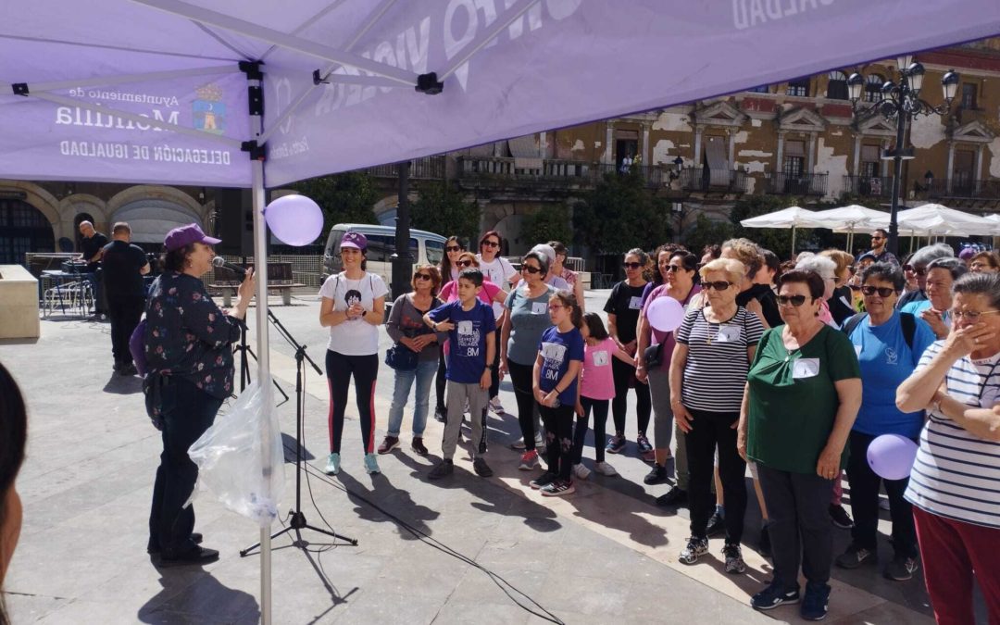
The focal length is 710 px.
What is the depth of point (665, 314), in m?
4.895
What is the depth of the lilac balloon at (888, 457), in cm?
340.8
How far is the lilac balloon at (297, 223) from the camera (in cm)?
338.1
